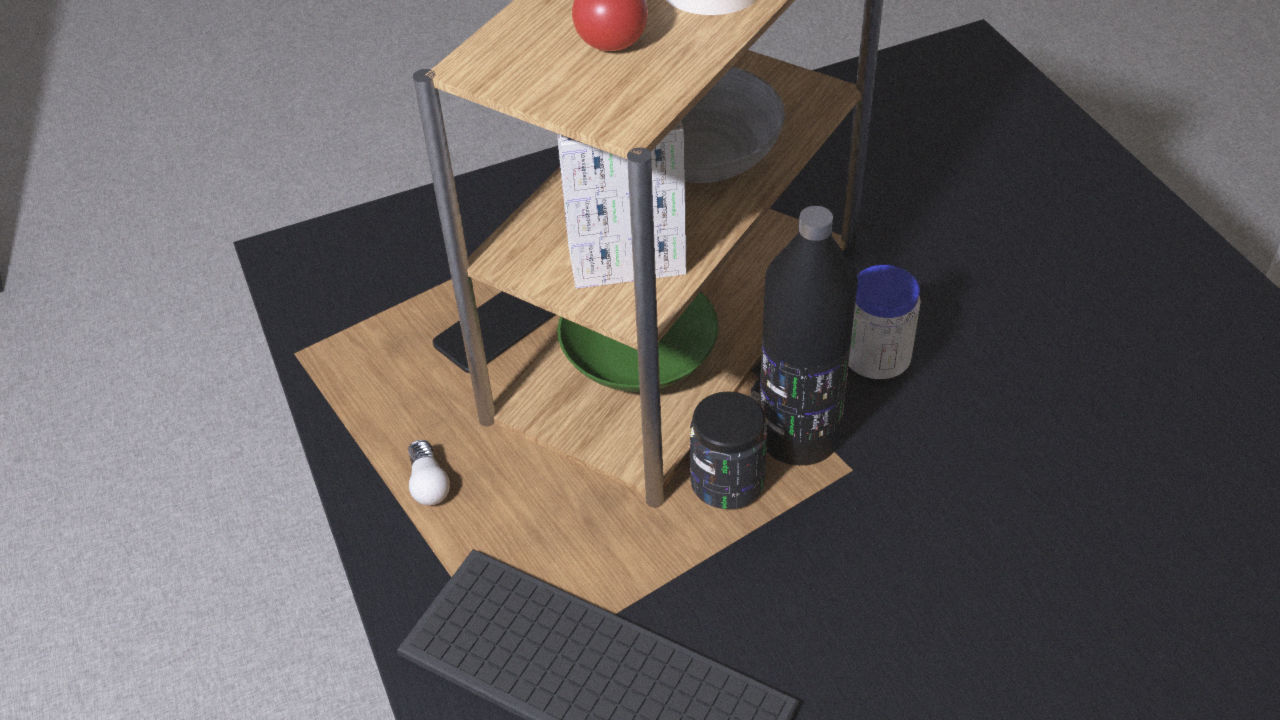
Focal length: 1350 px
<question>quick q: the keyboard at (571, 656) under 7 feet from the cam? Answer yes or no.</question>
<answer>Yes</answer>
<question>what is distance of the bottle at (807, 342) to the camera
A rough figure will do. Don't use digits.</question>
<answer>Four feet</answer>
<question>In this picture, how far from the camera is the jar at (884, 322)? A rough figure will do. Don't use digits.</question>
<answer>Five feet</answer>
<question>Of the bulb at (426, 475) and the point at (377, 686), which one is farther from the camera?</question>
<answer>The point at (377, 686)</answer>
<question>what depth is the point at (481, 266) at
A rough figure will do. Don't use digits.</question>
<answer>Four feet</answer>
